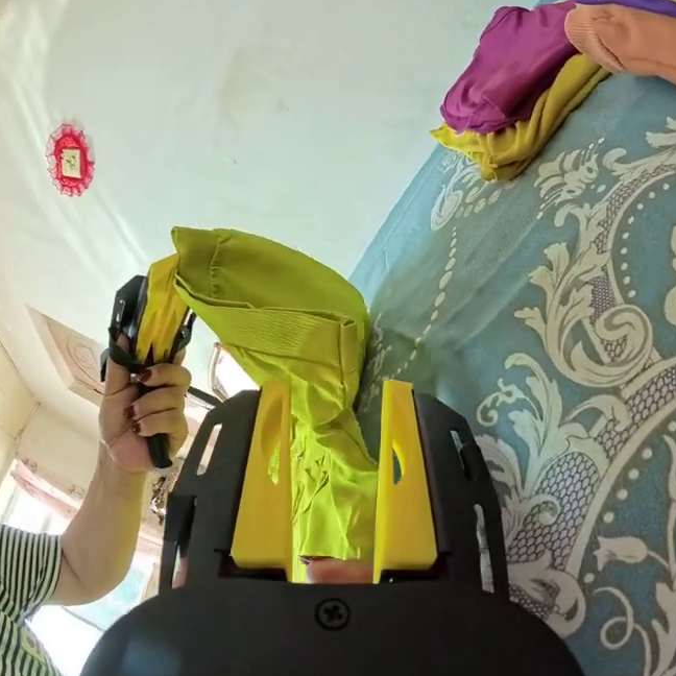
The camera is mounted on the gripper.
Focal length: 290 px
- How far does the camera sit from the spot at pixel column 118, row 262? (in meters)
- 0.821 meters.
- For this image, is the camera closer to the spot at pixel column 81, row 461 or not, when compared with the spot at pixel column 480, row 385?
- No.
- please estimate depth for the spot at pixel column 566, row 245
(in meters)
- 0.113 meters.
